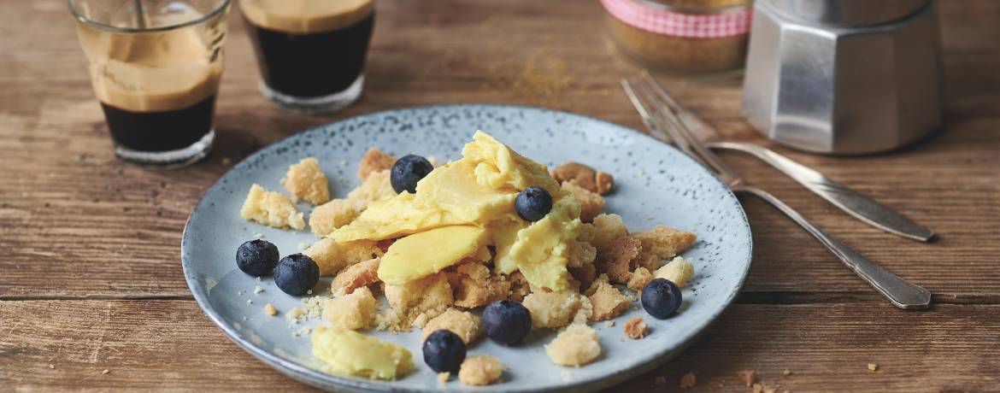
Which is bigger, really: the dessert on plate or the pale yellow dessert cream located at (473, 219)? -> dessert on plate
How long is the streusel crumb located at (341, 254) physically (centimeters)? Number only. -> 3
